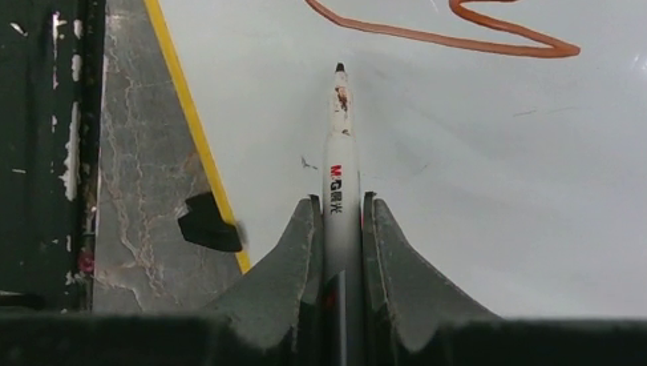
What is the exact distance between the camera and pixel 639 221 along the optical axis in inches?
6.94

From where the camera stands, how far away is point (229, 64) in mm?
212

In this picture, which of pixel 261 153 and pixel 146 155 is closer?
pixel 261 153

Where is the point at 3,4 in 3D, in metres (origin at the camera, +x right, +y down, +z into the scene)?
(-0.125, -0.070, 0.226)

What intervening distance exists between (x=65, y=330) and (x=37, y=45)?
23.2cm

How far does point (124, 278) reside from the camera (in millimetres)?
291

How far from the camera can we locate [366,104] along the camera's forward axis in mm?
196

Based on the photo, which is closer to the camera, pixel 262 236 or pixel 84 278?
pixel 262 236

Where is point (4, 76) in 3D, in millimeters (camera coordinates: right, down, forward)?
(-130, -44, 237)

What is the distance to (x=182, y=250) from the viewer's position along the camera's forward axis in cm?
29.1

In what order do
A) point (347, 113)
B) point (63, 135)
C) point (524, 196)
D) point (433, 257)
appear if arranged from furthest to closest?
point (63, 135) → point (433, 257) → point (524, 196) → point (347, 113)

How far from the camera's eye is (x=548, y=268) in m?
0.20

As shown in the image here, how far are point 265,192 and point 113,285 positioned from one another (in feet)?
0.34

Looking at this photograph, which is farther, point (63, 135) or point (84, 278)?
point (84, 278)

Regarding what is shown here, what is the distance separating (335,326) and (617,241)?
13.7 cm

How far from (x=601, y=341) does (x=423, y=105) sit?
6.26 inches

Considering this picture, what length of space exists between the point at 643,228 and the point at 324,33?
120 millimetres

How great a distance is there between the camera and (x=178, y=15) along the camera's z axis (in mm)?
210

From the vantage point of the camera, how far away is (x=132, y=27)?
240 mm

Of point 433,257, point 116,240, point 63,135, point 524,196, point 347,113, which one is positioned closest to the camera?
point 347,113

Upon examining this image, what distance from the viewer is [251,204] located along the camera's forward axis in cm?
24.7

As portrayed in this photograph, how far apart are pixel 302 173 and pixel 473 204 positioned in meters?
0.07

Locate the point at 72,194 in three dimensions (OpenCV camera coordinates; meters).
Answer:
(-0.113, 0.005, 0.266)
